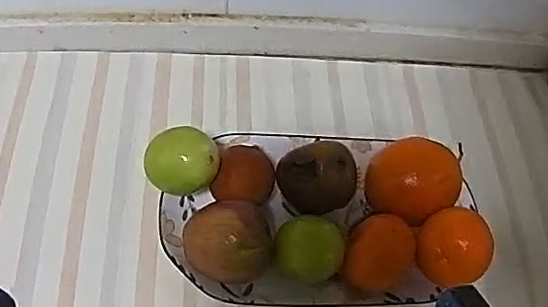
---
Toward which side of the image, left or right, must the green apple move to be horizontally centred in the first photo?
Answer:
Right
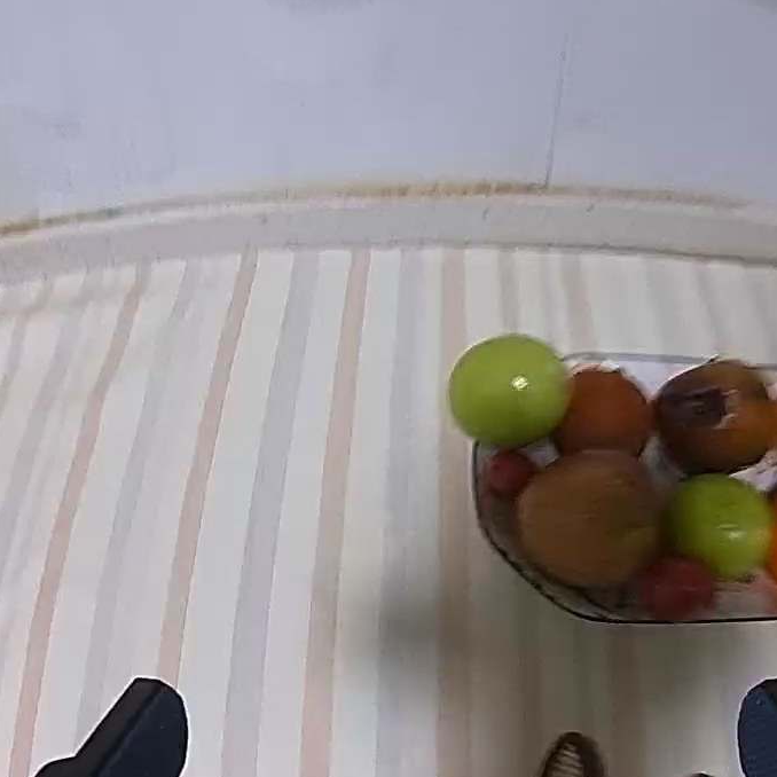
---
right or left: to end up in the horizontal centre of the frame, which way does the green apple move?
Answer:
Left
